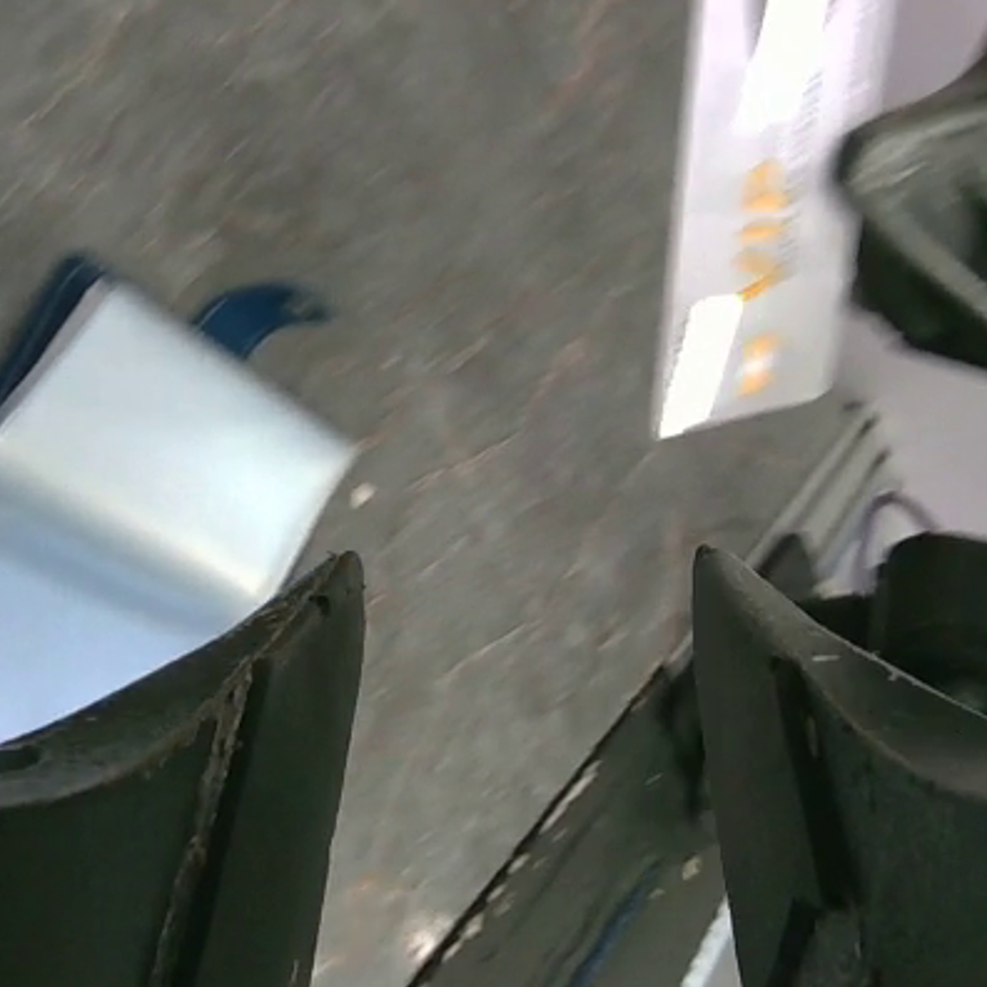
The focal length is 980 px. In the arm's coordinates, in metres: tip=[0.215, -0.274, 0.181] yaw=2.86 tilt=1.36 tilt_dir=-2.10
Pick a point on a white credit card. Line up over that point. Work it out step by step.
White credit card: at (791, 21)
Spot straight below the gripper: (45, 684)
Error right in the image ≈ 0.016 m
Error up in the image ≈ 0.095 m
Image right, in the arm's axes = (cos(yaw), sin(yaw)) = (cos(2.86), sin(2.86)) = (-0.961, 0.278)
Image up, in the arm's axes = (-sin(yaw), cos(yaw)) = (-0.278, -0.961)
Move = error right × image right + error up × image up = 0.016 × (-0.961, 0.278) + 0.095 × (-0.278, -0.961) = (-0.042, -0.087) m
New position = tip + move = (0.215, -0.274) + (-0.042, -0.087) = (0.173, -0.361) m
Distance to move = √((-0.042)² + (-0.087)²) = 0.097 m
Lined up before moving (within 0.02 m)? 0.097 ≥ 0.02, so no
